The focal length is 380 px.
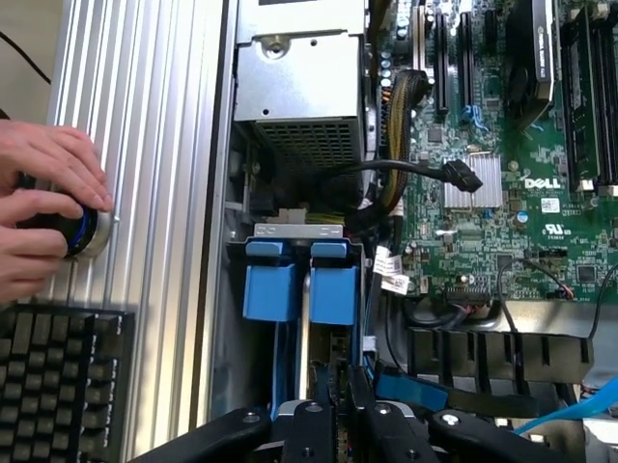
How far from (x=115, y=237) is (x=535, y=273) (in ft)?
1.266

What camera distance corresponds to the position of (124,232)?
0.383 metres

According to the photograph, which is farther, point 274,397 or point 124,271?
point 124,271

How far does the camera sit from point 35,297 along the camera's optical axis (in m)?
0.384

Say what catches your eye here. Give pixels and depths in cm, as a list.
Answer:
- disk (333, 294): 18.1 cm

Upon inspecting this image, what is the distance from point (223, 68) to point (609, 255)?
12.10 inches

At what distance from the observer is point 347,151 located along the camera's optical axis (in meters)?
0.225

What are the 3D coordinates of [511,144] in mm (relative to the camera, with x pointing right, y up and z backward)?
(168, 76, -312)

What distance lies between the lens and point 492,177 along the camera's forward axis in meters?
0.298

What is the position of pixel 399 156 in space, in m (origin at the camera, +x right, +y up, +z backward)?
(0.059, 0.052, -0.247)

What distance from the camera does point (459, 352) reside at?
0.226 meters

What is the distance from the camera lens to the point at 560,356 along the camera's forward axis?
216mm

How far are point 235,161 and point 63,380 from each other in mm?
272

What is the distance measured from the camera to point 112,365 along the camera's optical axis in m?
0.334

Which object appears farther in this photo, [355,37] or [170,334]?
[170,334]

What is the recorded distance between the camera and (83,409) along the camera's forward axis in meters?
0.322

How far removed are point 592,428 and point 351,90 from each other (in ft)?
0.732

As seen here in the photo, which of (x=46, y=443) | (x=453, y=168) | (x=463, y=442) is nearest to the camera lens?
(x=463, y=442)
